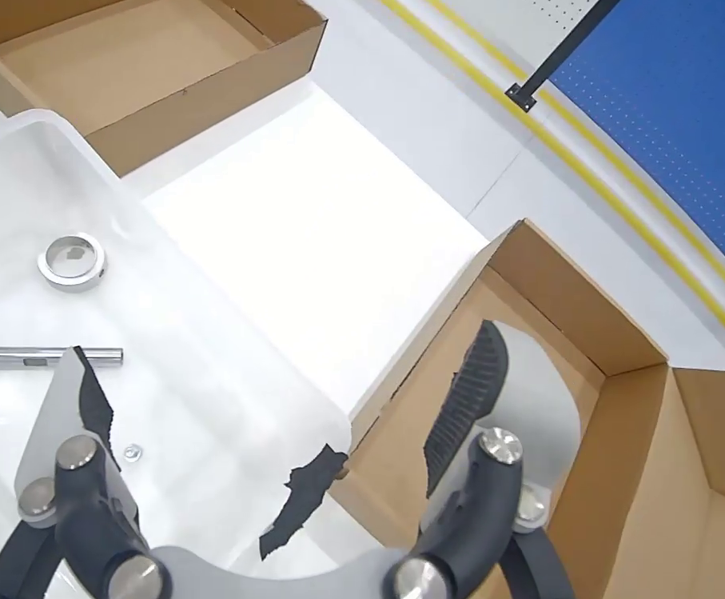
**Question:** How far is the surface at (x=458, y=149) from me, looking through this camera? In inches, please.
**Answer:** The depth is 60.0 inches.

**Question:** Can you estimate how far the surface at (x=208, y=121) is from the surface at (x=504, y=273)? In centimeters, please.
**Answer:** 36.0 centimeters or so.

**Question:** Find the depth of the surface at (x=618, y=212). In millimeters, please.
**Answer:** 1782 millimeters, roughly.

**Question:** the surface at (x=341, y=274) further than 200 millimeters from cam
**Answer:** yes

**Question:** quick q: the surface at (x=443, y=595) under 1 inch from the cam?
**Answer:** no

